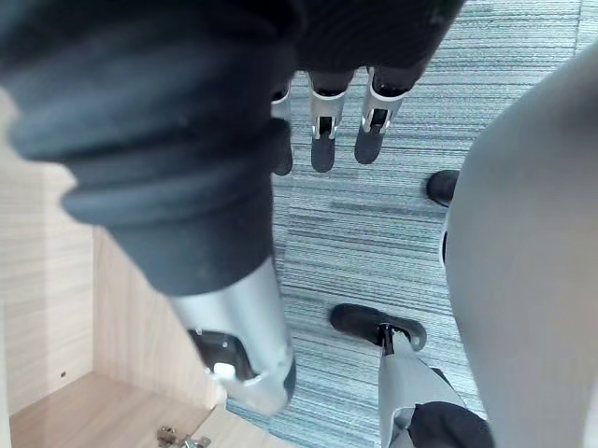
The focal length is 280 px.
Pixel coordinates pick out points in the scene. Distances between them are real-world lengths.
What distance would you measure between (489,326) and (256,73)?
0.459ft

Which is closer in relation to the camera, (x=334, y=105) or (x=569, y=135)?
(x=569, y=135)

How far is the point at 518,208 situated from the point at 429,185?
477 millimetres

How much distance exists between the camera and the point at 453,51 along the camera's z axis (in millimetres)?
517

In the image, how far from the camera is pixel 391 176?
0.568 metres

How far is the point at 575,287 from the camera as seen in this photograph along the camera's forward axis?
9.1cm

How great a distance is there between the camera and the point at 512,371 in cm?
11.6

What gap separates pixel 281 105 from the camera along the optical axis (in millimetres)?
131

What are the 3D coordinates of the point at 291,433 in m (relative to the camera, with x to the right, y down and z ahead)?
(0.002, 0.484, 0.681)

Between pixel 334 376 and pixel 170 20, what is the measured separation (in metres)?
0.707

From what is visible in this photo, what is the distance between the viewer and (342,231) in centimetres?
60.8

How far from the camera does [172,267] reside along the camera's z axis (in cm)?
5.4

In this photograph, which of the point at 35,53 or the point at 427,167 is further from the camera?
the point at 427,167

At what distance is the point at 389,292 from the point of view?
1.935 ft

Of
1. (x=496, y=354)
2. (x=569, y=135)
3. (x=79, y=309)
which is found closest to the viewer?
(x=569, y=135)

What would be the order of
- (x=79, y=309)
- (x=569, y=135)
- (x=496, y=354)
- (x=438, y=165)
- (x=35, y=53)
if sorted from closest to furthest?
(x=35, y=53), (x=569, y=135), (x=496, y=354), (x=438, y=165), (x=79, y=309)

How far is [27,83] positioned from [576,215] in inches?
5.56

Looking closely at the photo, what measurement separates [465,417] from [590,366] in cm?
25.4

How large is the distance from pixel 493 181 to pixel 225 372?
127mm

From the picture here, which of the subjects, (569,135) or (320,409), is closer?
(569,135)

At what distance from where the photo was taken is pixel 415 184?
556mm

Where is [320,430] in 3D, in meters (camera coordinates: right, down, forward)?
(0.068, 0.462, 0.660)

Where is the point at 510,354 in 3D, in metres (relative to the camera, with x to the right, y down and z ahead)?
(0.091, 0.050, 0.116)
